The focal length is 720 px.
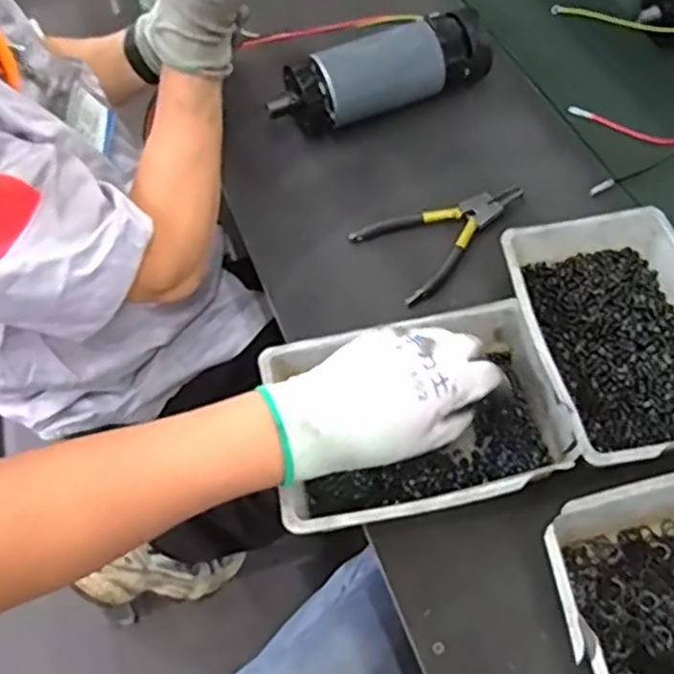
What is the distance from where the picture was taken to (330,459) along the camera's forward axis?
0.434m

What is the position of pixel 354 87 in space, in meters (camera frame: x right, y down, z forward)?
(0.018, -0.246, 0.714)

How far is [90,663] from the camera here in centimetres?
118.0

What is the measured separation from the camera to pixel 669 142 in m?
0.710

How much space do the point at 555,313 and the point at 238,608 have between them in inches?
34.18

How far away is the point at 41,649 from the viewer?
3.834 ft

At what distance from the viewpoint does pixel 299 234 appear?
679 mm

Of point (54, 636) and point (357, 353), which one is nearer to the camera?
point (357, 353)

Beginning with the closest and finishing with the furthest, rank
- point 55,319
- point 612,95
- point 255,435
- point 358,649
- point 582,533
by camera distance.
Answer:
point 255,435 → point 582,533 → point 55,319 → point 358,649 → point 612,95

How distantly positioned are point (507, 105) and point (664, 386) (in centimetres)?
35.0

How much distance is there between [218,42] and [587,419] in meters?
0.391

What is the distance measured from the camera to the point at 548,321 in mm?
579

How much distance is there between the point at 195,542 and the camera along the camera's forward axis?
0.947 m

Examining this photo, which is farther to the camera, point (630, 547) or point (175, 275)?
point (175, 275)

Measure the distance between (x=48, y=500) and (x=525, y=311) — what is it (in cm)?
34.9

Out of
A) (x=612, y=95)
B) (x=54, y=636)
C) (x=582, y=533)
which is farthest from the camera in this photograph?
(x=54, y=636)

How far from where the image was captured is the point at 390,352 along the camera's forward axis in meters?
0.456

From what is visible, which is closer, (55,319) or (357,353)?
(357,353)

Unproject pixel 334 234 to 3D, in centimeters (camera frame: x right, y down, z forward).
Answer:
(-0.2, -9.5, 67.5)

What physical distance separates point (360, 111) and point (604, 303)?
0.319m

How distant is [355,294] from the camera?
0.631m

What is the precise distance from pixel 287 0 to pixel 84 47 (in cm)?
27.2

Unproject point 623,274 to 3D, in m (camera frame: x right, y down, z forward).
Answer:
(0.242, -0.053, 0.592)
